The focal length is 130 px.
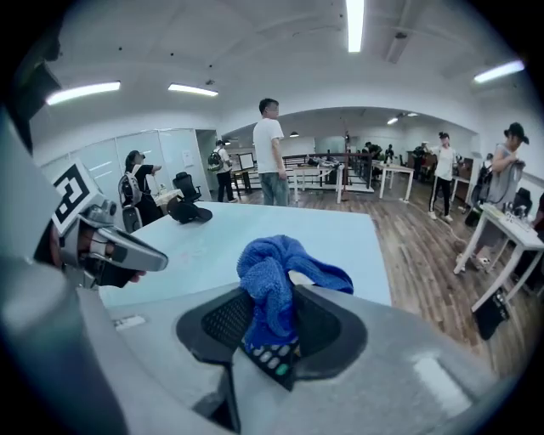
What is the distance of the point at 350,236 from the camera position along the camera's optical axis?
36.1 cm

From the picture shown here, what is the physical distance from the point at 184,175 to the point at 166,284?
3569mm

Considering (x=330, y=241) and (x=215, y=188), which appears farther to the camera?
(x=215, y=188)

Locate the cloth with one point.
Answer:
(269, 285)

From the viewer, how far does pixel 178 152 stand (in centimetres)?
276.8

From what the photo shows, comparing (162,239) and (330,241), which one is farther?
(162,239)

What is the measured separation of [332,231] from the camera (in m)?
0.397

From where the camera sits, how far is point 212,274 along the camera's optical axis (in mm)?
293

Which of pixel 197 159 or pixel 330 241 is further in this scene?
pixel 197 159

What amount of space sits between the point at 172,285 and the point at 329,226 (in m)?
0.505

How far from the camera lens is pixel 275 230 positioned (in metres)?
0.448

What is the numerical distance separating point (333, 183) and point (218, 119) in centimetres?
432.8

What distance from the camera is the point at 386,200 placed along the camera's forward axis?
7.538 feet

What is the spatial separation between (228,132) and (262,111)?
3.302 metres

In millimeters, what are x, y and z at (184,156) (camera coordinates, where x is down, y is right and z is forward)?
(-1743, -2462, 2967)

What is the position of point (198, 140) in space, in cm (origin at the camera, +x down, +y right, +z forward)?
(-284.1, -269.4, 383.4)

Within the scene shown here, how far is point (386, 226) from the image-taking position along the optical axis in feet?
5.079

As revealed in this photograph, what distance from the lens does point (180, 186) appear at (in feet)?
9.163
